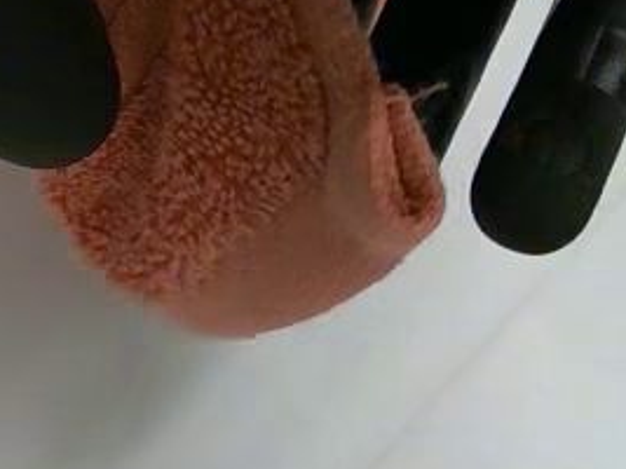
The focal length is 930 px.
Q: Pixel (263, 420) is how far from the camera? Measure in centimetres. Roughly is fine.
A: Close to 31 centimetres.
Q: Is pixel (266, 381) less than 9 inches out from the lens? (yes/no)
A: No.
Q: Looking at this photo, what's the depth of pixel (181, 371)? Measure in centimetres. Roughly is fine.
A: 29 centimetres or so.
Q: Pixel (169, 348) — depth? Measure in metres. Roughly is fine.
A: 0.29 metres from the camera.
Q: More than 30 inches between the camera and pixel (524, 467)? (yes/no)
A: No.
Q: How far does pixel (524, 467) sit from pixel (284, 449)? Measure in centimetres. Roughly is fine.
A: Straight line: 13 centimetres.
